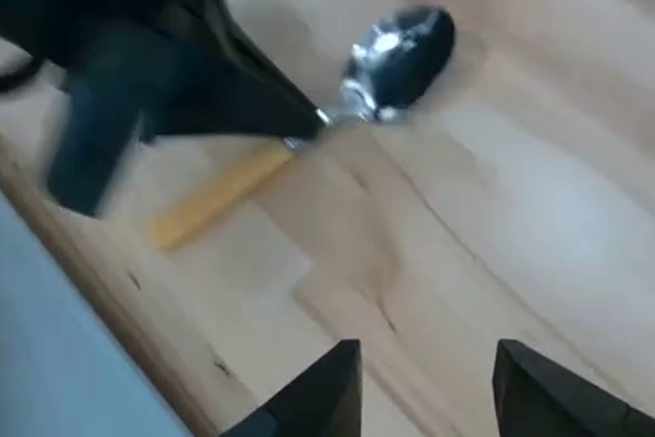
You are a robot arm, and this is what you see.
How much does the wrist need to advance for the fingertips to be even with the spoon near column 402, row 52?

About 0.167 m.

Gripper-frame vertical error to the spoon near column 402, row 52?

0.066 m up.

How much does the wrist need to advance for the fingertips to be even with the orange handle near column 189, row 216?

About 0.191 m.

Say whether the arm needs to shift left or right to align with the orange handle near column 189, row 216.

Left.

